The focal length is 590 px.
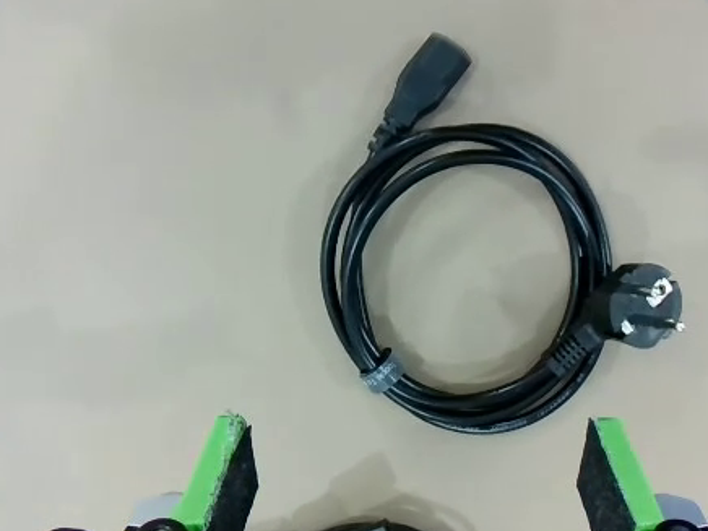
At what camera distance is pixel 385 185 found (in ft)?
0.84

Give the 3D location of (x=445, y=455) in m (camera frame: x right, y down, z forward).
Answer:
(0.045, 0.095, 0.280)

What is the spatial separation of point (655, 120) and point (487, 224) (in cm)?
10.2

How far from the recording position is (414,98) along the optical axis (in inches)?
9.83

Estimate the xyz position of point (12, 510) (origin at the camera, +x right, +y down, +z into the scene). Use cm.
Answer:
(-21.5, 14.9, 30.0)

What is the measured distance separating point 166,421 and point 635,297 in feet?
0.77

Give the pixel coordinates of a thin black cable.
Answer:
[461,278]

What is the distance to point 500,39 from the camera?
260 millimetres

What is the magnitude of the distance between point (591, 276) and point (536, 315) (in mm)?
33

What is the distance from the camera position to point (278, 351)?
0.917 ft

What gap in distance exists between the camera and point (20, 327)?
288mm

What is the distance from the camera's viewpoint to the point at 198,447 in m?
0.29

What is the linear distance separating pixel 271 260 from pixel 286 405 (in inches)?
2.79

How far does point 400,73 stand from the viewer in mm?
265

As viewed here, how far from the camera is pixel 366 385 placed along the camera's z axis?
0.914ft

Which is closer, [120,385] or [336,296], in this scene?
[336,296]

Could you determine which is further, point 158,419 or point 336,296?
point 158,419
